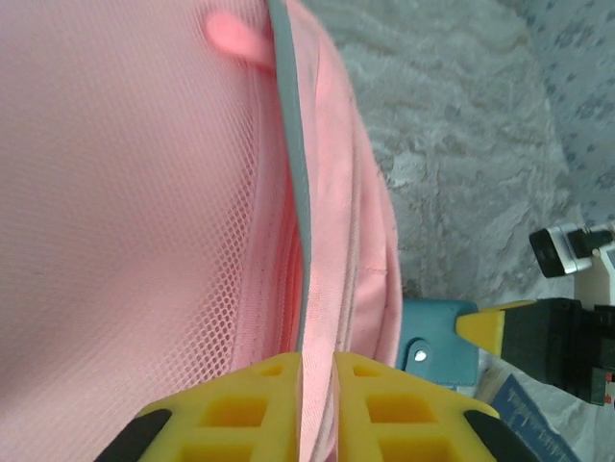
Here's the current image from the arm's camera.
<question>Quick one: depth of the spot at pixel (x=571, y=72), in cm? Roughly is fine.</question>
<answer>58cm</answer>
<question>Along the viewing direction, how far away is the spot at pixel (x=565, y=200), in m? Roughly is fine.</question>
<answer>0.55m</answer>
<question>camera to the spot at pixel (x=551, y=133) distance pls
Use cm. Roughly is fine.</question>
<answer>55cm</answer>
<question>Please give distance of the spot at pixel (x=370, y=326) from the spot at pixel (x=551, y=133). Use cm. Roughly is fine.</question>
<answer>51cm</answer>
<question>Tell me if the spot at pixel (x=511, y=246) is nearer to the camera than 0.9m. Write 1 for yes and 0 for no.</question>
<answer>1</answer>
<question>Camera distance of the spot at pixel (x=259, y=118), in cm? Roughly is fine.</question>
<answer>13cm</answer>
